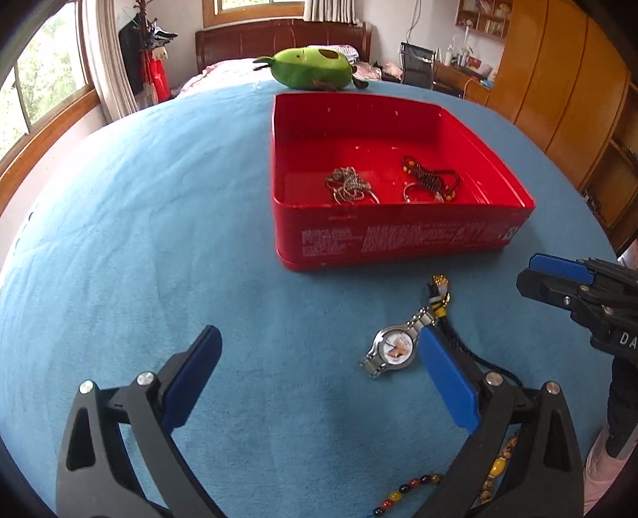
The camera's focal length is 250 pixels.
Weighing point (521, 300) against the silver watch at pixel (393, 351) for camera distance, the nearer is the silver watch at pixel (393, 351).
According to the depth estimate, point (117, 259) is 18.9 cm from the camera.
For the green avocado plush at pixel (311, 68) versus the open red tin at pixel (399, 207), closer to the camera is the open red tin.
